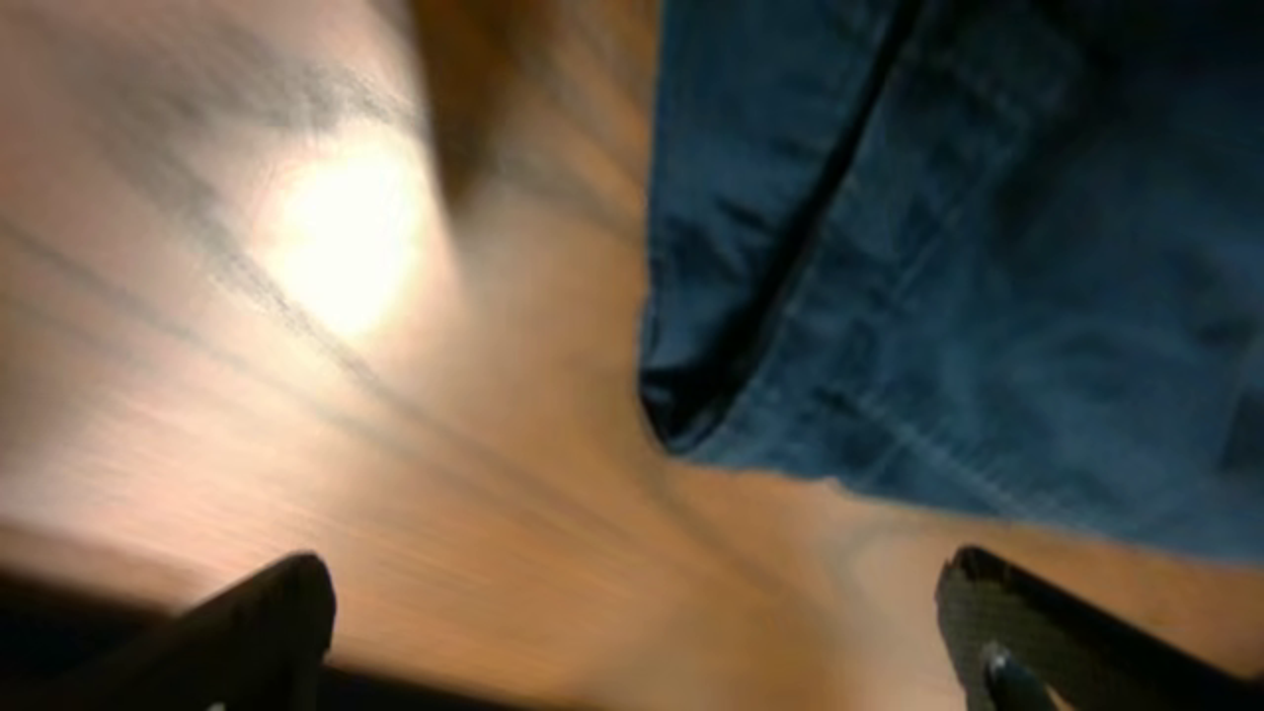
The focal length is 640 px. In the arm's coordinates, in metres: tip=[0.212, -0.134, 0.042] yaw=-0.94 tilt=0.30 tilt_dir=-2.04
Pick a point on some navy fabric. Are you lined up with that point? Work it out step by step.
Navy fabric: pixel (954, 309)
Where the gripper would land: (597, 335)
Offset right in the image ≈ 0.081 m
Offset up in the image ≈ 0.002 m
Image right, in the arm's axes = (cos(yaw), sin(yaw)) = (cos(-0.94), sin(-0.94)) = (0.590, -0.808)
Image up, in the arm's axes = (-sin(yaw), cos(yaw)) = (0.808, 0.590)
Move = offset right * image right + offset up * image up = 0.081 * (0.590, -0.808) + 0.002 * (0.808, 0.590) = (0.049, -0.064) m
New position = tip + move = (0.212, -0.134) + (0.049, -0.064) = (0.261, -0.198) m
Length of the move = sqrt(0.049^2 + (-0.064)^2) = 0.081 m
Lined up (within 0.02 m)? 0.081 >= 0.02, so no
